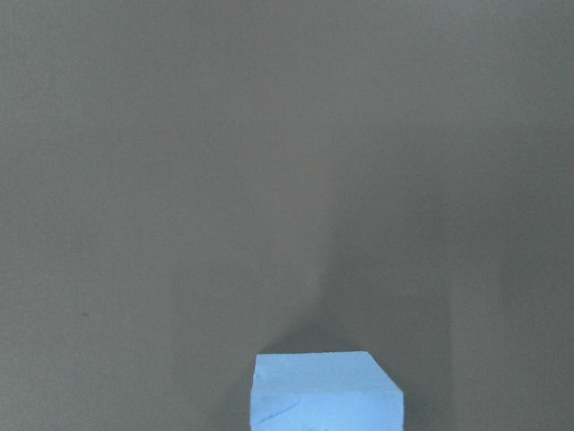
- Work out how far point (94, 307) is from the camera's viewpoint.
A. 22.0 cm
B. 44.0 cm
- A
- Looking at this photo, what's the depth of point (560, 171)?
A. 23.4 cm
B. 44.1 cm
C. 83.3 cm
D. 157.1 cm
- A
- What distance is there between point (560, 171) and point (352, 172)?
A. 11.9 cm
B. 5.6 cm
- A
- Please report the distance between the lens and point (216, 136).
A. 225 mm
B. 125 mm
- A
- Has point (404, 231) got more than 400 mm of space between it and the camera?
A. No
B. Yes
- A
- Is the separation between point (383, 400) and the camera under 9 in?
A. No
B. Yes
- B
